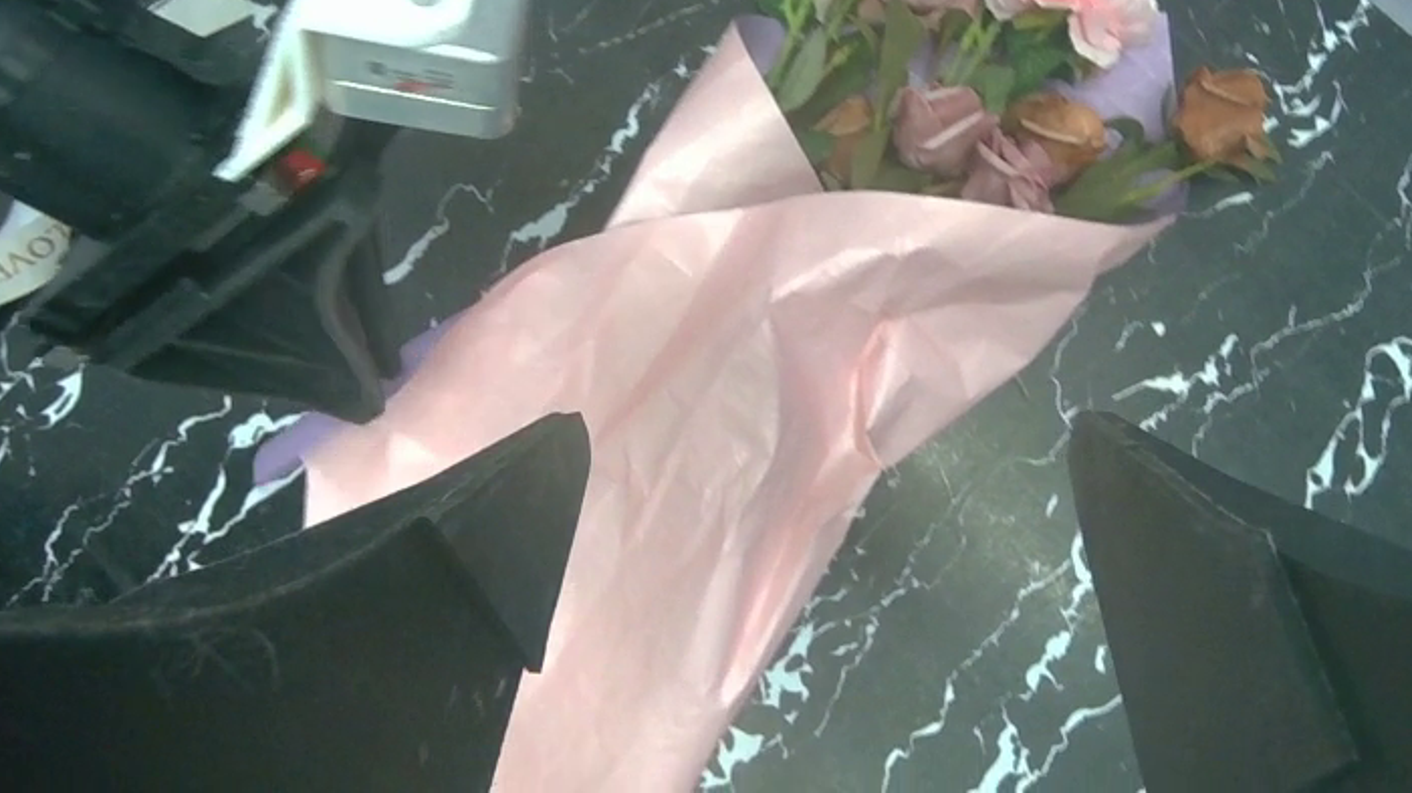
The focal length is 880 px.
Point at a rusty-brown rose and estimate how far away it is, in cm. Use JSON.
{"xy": [1225, 97], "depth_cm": 37.1}
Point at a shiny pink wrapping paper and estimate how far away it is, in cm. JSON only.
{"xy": [781, 323], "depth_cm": 31.3}
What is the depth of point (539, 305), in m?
0.345
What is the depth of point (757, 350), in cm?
31.2
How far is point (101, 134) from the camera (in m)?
0.206
